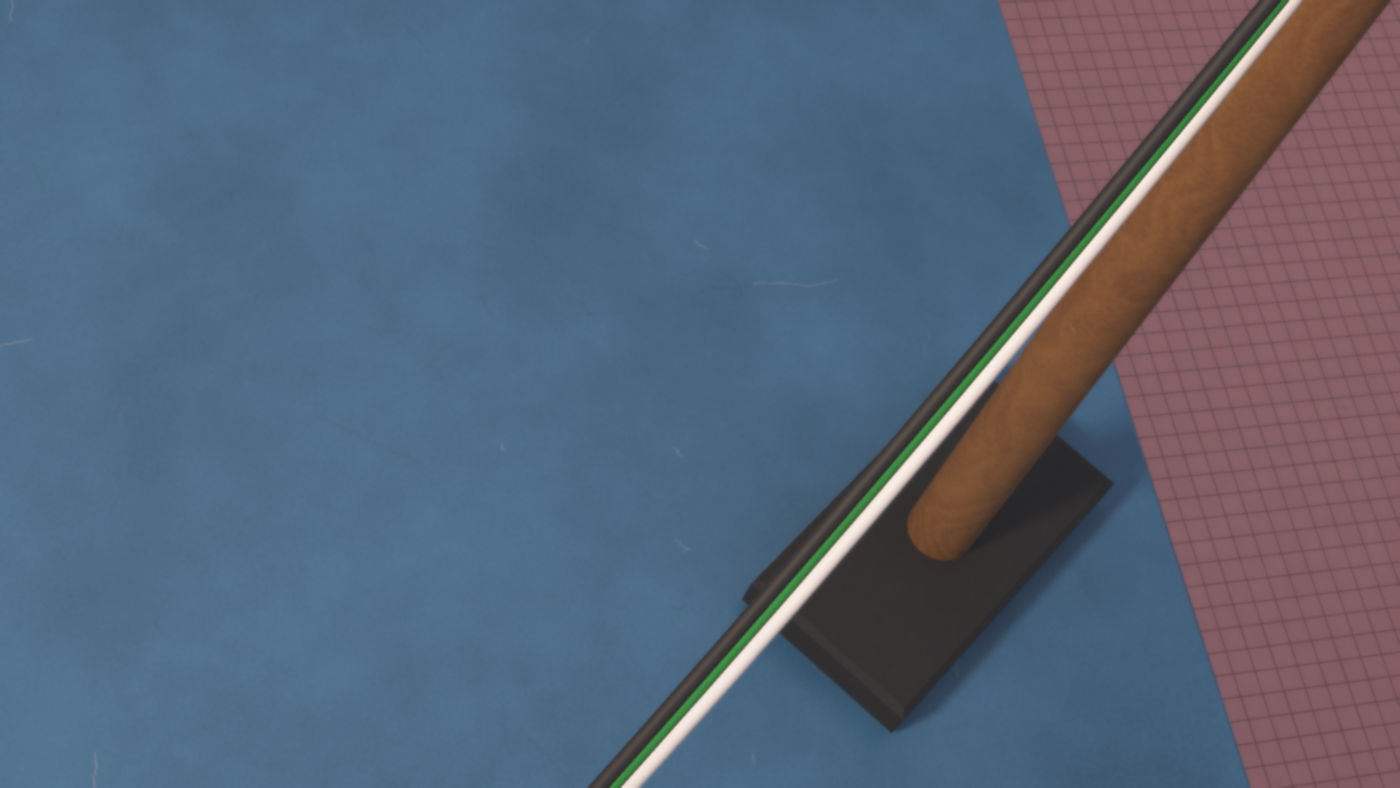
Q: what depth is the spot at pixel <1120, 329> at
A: 587 millimeters
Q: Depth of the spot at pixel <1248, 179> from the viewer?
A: 533 millimeters
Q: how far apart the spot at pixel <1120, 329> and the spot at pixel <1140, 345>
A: 982 millimeters
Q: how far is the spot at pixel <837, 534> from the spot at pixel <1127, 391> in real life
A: 1116 millimeters
